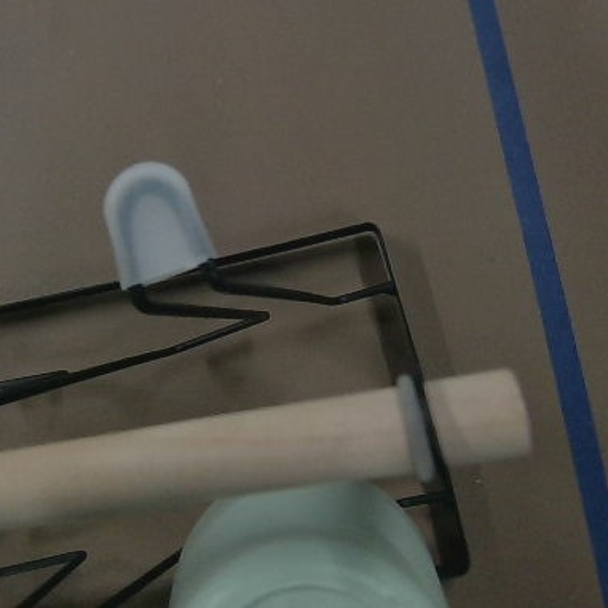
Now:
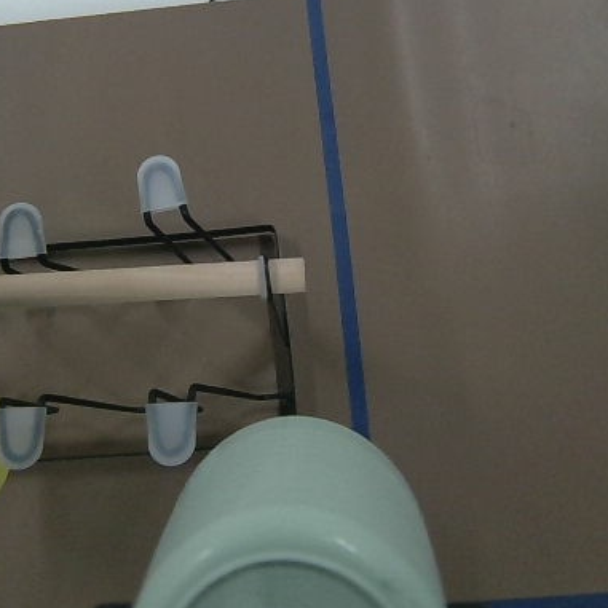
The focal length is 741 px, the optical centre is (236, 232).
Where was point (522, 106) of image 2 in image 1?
out of view
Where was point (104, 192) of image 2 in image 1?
hidden
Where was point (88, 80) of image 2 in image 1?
[118, 53]
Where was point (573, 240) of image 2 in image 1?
out of view
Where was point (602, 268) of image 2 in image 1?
out of view
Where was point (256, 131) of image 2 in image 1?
[382, 106]
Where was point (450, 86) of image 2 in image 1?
out of view
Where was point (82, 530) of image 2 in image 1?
out of view
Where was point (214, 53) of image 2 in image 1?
out of view
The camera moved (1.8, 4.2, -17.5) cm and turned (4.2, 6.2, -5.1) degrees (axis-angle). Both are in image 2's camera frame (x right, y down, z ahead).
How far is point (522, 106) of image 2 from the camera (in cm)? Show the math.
Same point in image 1: out of view, so can't triangulate
Estimated depth ≈ 48.8 cm
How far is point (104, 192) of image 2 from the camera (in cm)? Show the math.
Same point in image 1: hidden, so can't triangulate
Estimated depth ≈ 49.5 cm
